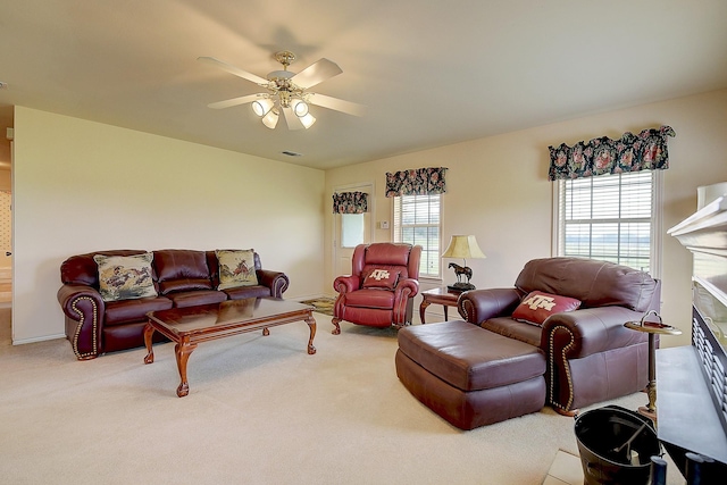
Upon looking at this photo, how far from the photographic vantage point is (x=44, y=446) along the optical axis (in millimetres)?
1813

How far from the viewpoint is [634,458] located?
1354 mm

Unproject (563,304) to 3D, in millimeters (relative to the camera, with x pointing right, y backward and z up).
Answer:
(1526, -2533, -475)

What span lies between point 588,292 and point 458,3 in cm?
221

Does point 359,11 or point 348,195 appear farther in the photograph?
point 348,195

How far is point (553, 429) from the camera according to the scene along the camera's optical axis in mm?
2010

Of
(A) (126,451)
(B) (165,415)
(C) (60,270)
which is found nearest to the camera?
(A) (126,451)

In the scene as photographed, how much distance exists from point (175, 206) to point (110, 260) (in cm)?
123

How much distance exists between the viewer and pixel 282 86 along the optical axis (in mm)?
2393

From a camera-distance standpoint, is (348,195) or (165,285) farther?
(348,195)

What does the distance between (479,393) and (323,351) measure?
1754mm

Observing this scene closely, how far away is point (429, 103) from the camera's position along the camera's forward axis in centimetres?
320

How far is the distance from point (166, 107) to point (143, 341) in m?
2.38

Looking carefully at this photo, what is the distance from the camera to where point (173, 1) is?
181cm

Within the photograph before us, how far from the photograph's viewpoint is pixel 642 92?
114 inches

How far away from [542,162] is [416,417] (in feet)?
10.2

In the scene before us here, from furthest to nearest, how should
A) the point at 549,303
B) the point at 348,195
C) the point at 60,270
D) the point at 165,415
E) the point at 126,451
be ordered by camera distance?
1. the point at 348,195
2. the point at 60,270
3. the point at 549,303
4. the point at 165,415
5. the point at 126,451

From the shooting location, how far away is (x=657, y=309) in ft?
8.33

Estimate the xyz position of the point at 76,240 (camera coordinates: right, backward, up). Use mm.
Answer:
(-3285, -3812, 26)

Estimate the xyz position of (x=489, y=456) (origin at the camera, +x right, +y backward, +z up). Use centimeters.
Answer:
(67, -177, -114)

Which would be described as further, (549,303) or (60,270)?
(60,270)

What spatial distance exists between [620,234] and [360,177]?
147 inches

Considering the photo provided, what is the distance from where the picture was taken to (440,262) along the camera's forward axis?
15.8 ft
